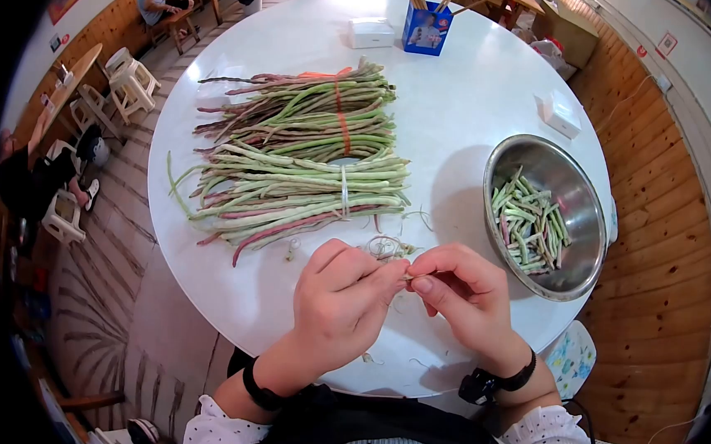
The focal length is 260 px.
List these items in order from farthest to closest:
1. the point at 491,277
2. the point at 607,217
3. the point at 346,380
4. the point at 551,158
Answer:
the point at 607,217
the point at 551,158
the point at 346,380
the point at 491,277

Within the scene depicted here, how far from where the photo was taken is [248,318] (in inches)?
12.64

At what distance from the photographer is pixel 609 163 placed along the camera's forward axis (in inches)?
33.97

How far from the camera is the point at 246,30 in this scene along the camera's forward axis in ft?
1.599

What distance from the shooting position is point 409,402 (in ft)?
0.851

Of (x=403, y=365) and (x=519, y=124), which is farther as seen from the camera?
(x=519, y=124)

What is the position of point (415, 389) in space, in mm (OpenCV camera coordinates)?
(77, 235, 293)

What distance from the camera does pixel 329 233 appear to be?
363 millimetres

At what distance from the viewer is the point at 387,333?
1.045 feet

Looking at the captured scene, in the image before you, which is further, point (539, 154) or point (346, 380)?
point (539, 154)

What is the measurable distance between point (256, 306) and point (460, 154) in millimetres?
412

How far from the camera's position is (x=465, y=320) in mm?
188

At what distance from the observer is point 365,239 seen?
1.183 ft

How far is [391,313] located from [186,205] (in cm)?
37.2

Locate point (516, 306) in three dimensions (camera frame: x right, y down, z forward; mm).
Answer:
(249, 137, 326)

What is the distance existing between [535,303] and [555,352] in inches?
20.50

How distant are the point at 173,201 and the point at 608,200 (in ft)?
3.174

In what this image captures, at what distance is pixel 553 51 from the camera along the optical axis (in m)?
1.080

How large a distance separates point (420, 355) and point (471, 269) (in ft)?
0.613

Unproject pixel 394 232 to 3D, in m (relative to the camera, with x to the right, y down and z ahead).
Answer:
(0.057, 0.015, 0.366)

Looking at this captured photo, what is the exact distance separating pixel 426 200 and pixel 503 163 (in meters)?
0.151

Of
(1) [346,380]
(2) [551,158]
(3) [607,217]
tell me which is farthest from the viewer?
(3) [607,217]

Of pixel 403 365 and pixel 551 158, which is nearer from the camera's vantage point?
pixel 403 365
